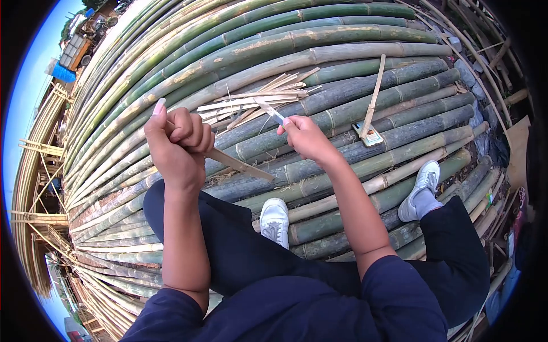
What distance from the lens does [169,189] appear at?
0.184 metres

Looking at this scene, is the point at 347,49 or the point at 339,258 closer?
the point at 339,258

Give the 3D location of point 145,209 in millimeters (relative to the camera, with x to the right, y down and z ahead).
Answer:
(-281, 95, 306)

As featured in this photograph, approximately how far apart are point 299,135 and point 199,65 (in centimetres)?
71.9

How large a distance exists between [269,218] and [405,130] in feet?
2.042

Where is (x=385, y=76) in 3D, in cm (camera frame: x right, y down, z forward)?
(49.0, -38.9, 56.4)

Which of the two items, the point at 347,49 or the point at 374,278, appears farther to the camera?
the point at 347,49

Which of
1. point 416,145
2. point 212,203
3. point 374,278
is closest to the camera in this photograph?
point 374,278

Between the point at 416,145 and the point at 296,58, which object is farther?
the point at 296,58

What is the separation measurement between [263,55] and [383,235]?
2.804 ft

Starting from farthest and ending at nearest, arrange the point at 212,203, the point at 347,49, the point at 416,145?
the point at 347,49
the point at 416,145
the point at 212,203

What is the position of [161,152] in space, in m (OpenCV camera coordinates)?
(-0.107, -0.014, 0.146)

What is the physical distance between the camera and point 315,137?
302 millimetres

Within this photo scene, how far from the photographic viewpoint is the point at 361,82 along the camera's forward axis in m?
0.591

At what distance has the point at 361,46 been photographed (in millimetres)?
606

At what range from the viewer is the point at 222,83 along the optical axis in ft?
2.532

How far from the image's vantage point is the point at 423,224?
358mm

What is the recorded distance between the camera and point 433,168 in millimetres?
465

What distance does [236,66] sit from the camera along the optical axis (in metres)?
0.792

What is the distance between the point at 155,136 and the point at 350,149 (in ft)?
1.908

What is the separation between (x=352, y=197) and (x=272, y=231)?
1.140 ft

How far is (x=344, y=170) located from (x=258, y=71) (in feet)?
2.101

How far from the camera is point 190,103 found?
2.719 feet
